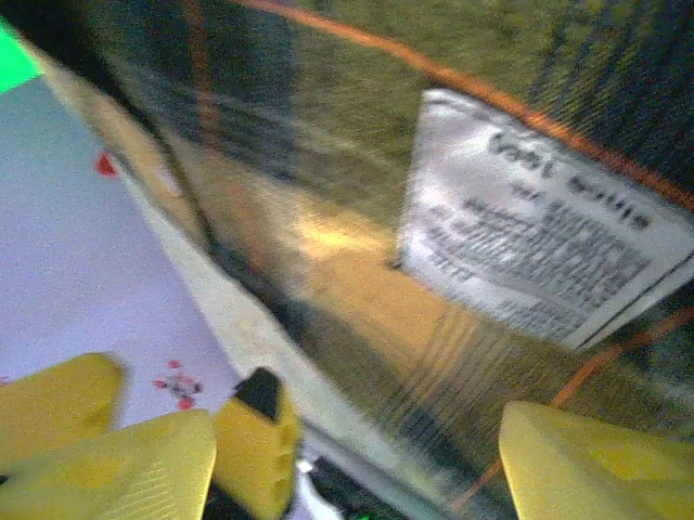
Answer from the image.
1. Which of the surface at (253,320) and the surface at (628,440) is the camera farther from? Answer in a sentence.
It's the surface at (253,320).
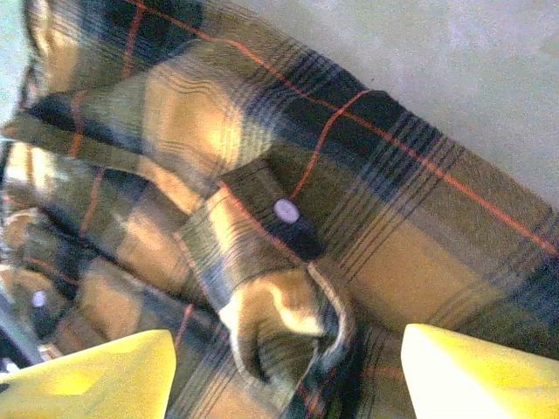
2. Which of the surface at (120,175) and the surface at (369,46) is the camera farther from? Answer in a sentence.
It's the surface at (120,175).
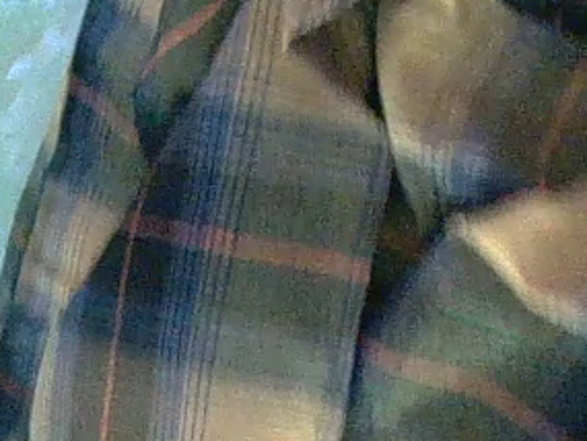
3. Which of the surface at (56,102) and the surface at (332,44) is the camera farther from? Answer in a sentence.
It's the surface at (56,102).
